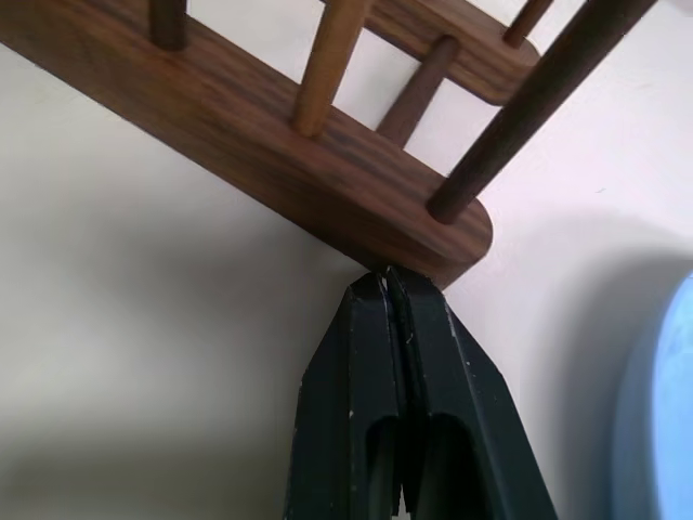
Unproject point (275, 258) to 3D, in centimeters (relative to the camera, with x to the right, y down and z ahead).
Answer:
(-1.5, 0.0, 10.1)

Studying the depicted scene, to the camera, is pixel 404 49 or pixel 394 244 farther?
pixel 404 49

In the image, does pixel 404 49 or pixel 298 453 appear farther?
pixel 404 49

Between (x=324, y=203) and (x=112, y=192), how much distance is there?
0.048 m

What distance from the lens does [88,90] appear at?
0.105 m

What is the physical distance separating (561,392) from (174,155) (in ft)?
0.368

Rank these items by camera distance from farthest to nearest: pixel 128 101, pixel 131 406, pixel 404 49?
pixel 404 49
pixel 128 101
pixel 131 406

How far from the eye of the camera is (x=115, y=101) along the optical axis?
0.339 feet

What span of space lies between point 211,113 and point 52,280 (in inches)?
1.85

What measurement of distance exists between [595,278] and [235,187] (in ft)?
0.355

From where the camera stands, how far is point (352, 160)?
0.310 ft

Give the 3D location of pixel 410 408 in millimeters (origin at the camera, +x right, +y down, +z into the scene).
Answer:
(10, 22, 62)

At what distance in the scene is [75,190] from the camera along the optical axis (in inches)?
3.69

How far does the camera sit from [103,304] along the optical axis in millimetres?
85

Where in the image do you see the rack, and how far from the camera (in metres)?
(271, 151), 0.093 metres

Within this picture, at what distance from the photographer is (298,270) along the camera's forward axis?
0.101 metres

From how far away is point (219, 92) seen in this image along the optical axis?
0.307ft

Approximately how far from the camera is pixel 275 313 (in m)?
0.094
